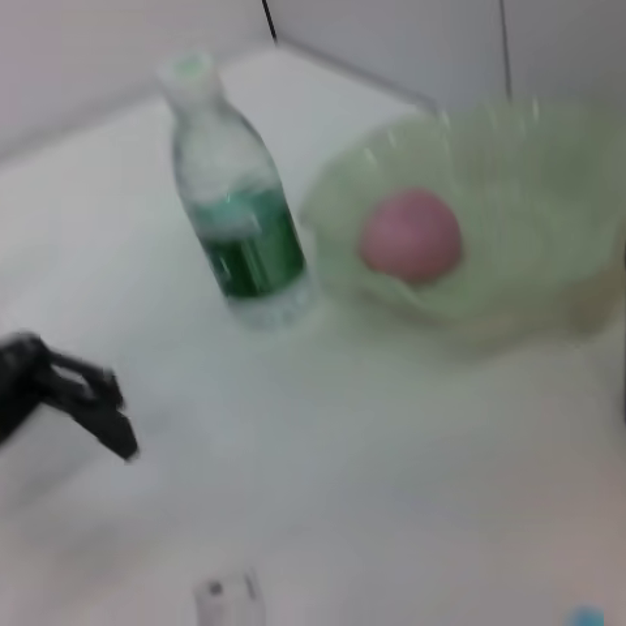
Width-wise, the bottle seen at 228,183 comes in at 5.6 cm.
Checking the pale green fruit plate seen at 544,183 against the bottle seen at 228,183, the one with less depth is the bottle.
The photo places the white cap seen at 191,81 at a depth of 40.7 cm.
